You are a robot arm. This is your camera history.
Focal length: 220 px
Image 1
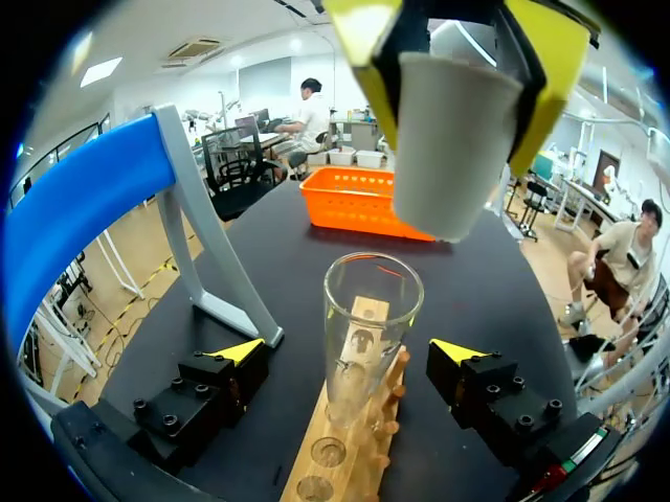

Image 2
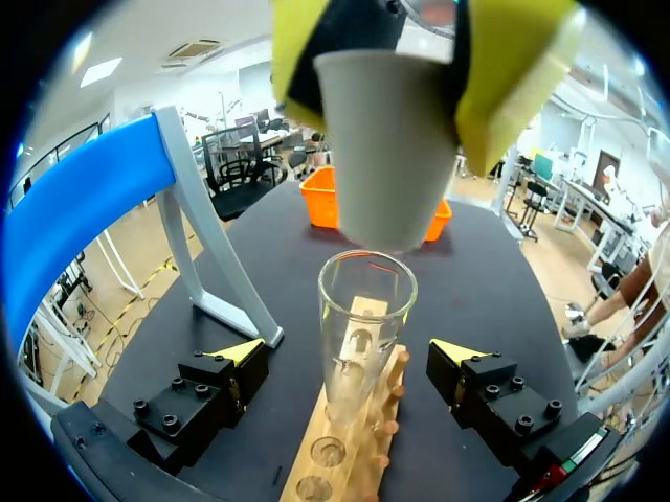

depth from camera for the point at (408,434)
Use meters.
0.17
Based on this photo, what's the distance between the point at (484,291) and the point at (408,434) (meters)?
0.26
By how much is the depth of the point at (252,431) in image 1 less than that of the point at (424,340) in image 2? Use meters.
0.09
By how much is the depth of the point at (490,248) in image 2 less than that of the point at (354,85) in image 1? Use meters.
3.25
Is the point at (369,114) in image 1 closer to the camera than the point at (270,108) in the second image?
yes
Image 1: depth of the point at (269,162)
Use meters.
1.44
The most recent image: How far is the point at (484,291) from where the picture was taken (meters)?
0.32
